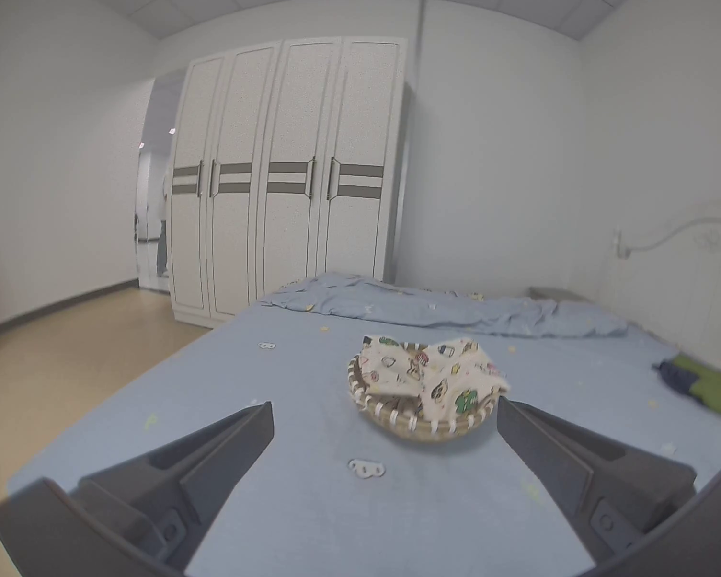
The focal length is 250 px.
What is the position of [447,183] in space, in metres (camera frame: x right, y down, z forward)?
(0.639, -0.787, 1.697)

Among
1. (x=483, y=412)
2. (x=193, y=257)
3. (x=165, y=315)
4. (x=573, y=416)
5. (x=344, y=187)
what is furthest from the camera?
(x=165, y=315)

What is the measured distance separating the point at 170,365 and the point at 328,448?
1.401ft

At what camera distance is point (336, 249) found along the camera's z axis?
4.646 ft

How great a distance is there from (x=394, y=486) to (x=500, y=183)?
2002 mm

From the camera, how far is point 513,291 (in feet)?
5.910

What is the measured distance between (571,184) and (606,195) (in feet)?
1.297

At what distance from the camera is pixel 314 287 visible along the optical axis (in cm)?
109.9

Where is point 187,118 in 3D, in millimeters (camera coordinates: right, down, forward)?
(-1256, -1175, 1349)

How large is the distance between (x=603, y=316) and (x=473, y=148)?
4.779 feet

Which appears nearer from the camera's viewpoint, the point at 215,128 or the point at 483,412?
the point at 483,412

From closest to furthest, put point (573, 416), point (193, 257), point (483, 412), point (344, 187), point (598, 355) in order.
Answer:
point (483, 412) < point (573, 416) < point (598, 355) < point (344, 187) < point (193, 257)

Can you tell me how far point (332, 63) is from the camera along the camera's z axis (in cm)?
114.9

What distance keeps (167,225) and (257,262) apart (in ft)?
2.717

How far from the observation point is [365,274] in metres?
1.425

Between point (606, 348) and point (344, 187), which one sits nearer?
point (606, 348)

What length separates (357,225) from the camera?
4.484 ft

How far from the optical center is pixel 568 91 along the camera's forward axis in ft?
4.273

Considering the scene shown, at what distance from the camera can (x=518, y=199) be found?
1.629 meters

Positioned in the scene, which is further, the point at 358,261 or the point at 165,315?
the point at 165,315

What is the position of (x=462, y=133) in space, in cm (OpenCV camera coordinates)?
(74.9, -118.1, 158.7)

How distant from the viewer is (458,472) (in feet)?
0.974

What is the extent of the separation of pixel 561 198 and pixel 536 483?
215.3 centimetres
